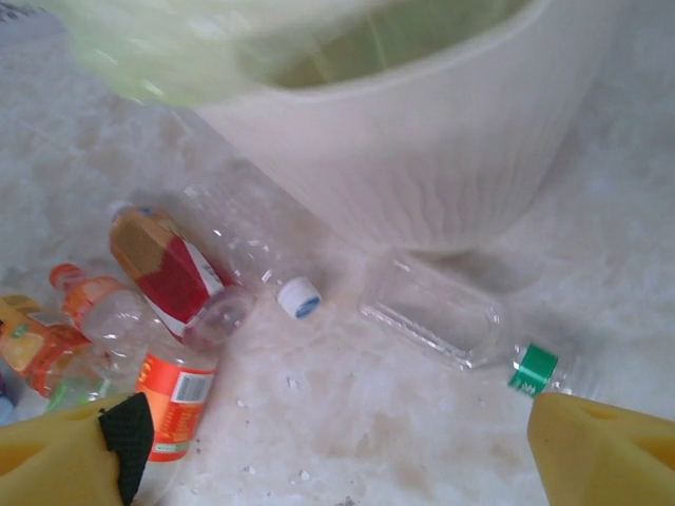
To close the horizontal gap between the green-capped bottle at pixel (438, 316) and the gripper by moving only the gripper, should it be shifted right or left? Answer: right
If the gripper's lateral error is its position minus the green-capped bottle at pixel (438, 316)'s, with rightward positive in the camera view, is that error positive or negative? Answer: negative
